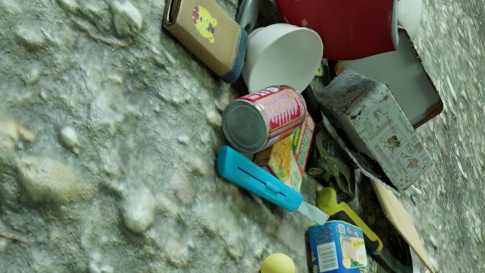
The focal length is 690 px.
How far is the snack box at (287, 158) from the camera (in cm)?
92.3
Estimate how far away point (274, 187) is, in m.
0.839
